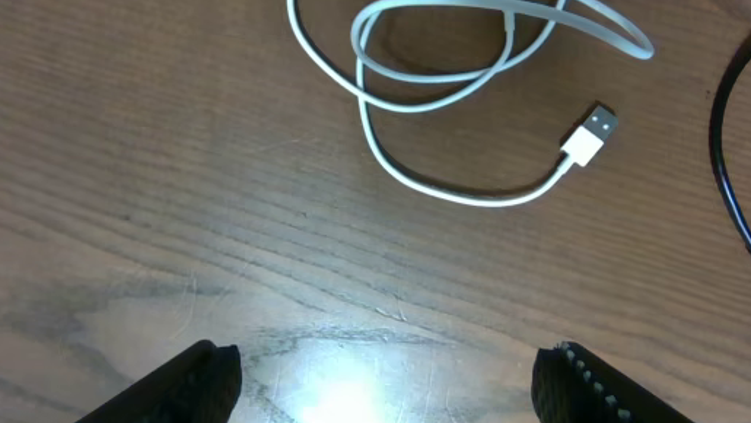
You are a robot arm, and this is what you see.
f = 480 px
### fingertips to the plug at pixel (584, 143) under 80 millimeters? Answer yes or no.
No

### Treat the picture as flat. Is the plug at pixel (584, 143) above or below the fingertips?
Above

